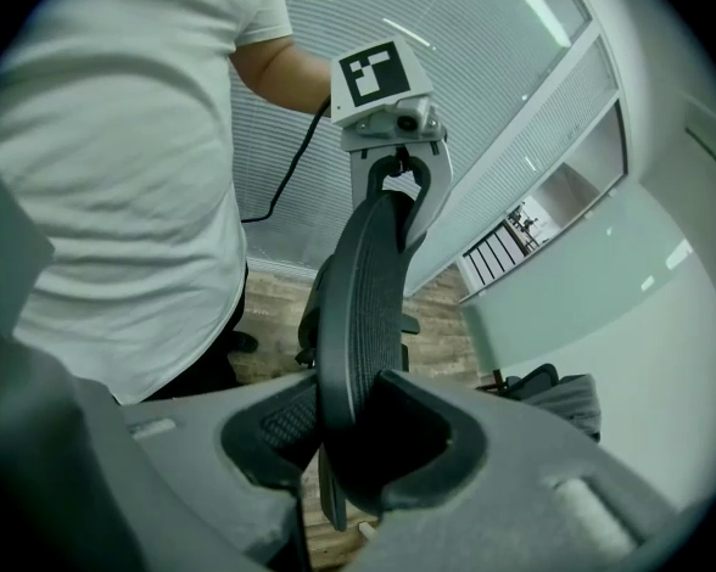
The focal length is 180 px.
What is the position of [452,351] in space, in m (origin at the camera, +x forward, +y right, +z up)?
(1.874, 1.051, -0.733)

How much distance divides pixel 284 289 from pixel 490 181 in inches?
64.12

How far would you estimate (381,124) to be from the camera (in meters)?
0.136

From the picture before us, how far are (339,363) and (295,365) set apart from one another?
50.52 inches

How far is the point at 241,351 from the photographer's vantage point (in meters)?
1.059

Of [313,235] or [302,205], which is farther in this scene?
[313,235]

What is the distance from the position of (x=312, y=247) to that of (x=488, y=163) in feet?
4.078

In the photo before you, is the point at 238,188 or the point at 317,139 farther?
the point at 238,188

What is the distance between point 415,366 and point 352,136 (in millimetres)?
1764

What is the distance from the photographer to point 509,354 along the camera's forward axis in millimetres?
1741

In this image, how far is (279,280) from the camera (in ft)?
4.727

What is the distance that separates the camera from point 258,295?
130.4 centimetres

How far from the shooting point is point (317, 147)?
0.722 metres

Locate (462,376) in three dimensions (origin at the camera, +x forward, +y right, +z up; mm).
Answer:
(1751, 1133, -998)

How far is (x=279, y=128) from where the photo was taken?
618 millimetres

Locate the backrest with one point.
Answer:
(362, 332)

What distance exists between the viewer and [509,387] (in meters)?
0.839

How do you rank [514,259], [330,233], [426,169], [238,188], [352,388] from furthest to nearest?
1. [514,259]
2. [330,233]
3. [238,188]
4. [426,169]
5. [352,388]
